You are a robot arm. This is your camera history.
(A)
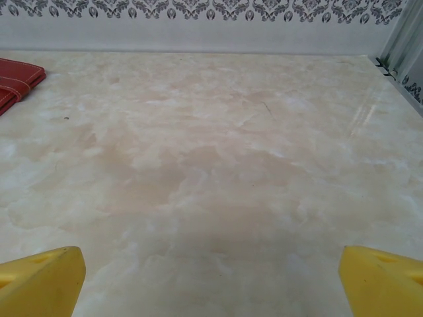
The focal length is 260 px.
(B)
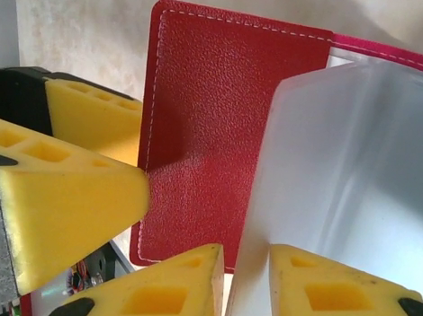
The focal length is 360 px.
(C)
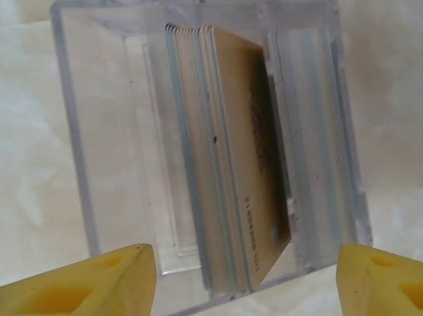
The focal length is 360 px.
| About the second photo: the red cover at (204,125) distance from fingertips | 47mm |
